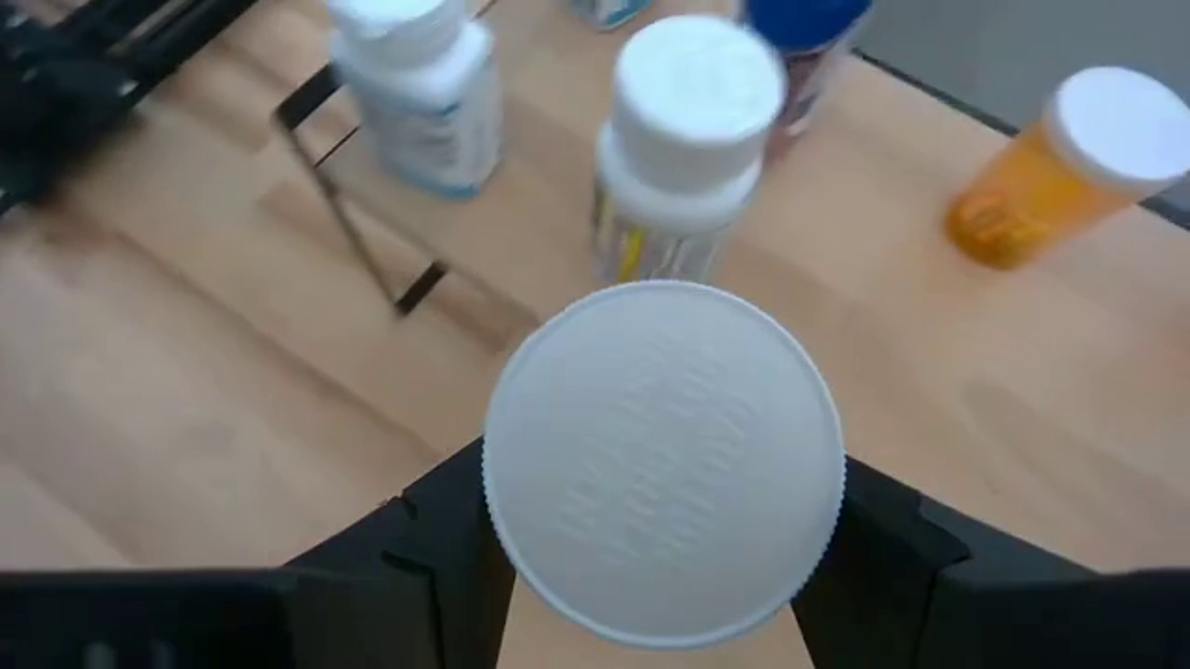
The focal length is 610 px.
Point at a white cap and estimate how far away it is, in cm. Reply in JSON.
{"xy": [662, 439], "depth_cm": 7.5}
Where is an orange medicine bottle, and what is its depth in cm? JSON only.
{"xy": [1101, 155], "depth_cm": 18.6}
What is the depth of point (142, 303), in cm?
38.3
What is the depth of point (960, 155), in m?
0.264
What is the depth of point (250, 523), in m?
0.340
